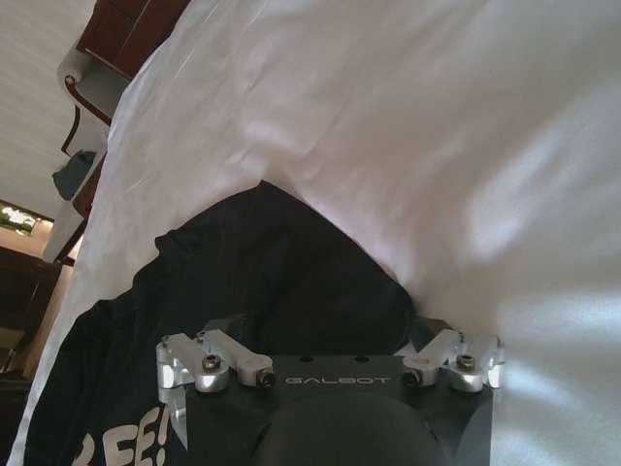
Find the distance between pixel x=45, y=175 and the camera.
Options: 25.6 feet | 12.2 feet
12.2 feet
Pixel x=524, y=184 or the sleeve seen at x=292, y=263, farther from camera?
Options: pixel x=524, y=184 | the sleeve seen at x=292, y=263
the sleeve seen at x=292, y=263
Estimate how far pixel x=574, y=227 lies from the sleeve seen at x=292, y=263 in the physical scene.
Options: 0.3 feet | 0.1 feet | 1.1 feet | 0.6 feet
0.6 feet
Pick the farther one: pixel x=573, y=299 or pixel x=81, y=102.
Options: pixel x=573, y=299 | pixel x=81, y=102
pixel x=81, y=102
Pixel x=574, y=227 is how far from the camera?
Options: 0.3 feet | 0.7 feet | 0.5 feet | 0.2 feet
0.5 feet
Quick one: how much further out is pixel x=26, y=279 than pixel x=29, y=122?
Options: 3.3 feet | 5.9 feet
3.3 feet
